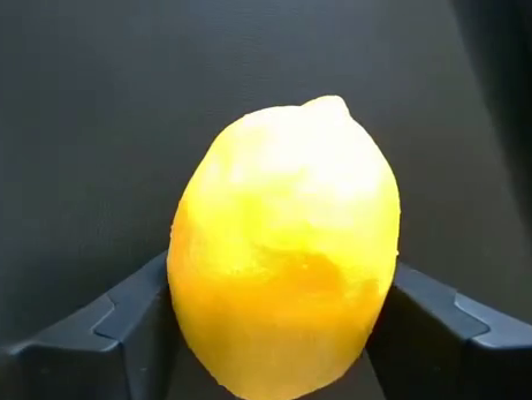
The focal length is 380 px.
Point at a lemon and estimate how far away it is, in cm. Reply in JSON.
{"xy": [285, 247], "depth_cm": 6.9}
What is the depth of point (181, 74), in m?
0.125
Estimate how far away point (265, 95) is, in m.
0.127
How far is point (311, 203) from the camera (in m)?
0.069
